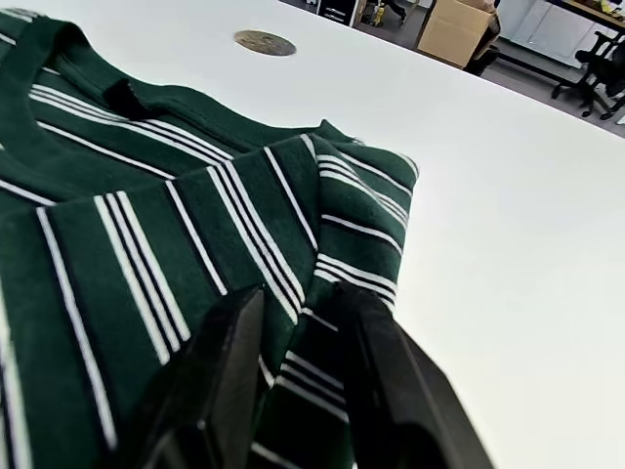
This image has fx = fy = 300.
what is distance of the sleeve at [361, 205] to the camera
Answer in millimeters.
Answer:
127 mm
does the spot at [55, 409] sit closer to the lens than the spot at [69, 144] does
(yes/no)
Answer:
yes
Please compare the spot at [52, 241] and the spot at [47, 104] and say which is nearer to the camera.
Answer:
the spot at [52, 241]
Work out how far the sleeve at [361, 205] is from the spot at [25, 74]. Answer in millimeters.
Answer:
210 mm
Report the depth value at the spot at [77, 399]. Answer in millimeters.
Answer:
88 mm
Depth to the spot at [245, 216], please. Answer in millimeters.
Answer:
123 mm
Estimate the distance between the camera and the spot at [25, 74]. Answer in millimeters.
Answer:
168 mm
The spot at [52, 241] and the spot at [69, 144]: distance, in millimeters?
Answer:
74 mm
